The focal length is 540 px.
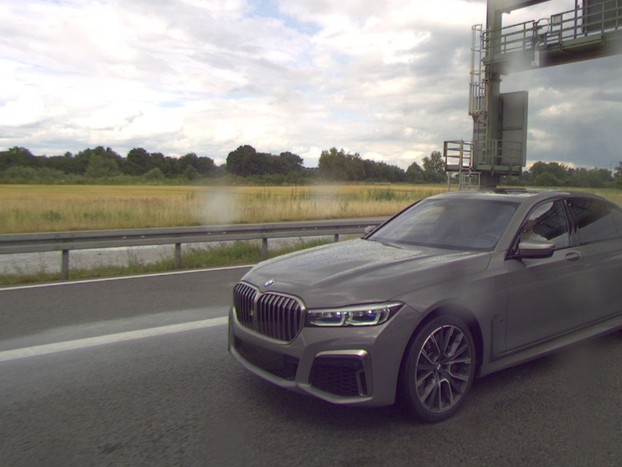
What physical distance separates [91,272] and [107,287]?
7.19 ft

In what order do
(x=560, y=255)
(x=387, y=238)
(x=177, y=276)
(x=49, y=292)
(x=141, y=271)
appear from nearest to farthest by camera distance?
(x=560, y=255) → (x=387, y=238) → (x=49, y=292) → (x=177, y=276) → (x=141, y=271)

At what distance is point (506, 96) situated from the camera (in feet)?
72.1

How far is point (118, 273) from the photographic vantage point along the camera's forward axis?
9621mm

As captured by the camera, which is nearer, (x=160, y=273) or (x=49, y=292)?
(x=49, y=292)

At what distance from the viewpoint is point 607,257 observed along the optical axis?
15.5 ft

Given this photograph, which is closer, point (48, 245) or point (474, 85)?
point (48, 245)

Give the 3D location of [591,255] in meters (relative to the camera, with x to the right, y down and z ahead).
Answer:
(2.46, 0.19, 4.57)

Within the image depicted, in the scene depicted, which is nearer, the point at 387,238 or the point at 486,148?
the point at 387,238

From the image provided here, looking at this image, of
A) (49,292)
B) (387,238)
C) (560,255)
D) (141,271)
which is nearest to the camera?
(560,255)

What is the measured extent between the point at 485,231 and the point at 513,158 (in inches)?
673

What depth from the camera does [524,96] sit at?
21294mm

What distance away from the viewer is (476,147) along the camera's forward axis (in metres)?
21.1

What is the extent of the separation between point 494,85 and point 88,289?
1855cm

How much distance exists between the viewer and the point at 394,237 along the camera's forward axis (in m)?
4.89

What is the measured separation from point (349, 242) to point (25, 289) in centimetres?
548

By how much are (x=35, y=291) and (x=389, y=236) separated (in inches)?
207

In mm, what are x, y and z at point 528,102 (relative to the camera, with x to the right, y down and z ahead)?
(8949, -5157, 21302)

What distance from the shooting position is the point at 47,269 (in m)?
10.9

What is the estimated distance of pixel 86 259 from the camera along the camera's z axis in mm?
12668

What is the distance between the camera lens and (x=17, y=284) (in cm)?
867

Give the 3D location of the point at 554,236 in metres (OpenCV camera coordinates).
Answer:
(2.25, 0.02, 4.85)

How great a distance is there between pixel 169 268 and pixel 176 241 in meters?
0.73
